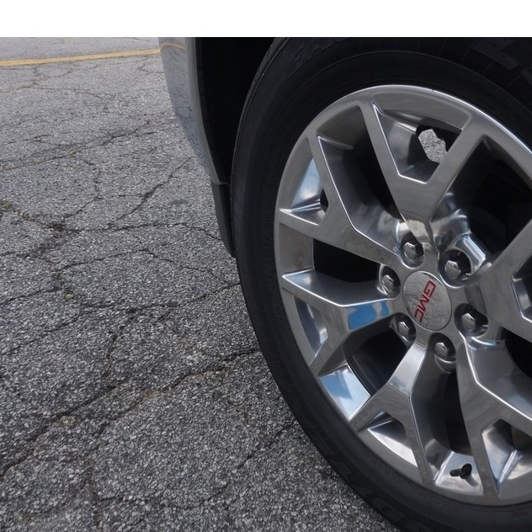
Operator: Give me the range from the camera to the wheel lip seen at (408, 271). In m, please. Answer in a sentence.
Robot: The wheel lip seen at (408, 271) appears at a camera distance of 1.384 m.
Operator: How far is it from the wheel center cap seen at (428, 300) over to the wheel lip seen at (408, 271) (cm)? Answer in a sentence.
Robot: A string stretched from the wheel center cap seen at (428, 300) to the wheel lip seen at (408, 271) would measure 4.6 cm.
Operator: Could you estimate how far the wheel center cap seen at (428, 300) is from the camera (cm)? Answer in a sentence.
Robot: Relative to the camera, the wheel center cap seen at (428, 300) sits at a depth of 137.5 cm.
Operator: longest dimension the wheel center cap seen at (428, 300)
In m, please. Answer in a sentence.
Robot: The actual length of the wheel center cap seen at (428, 300) is close to 0.079 m.
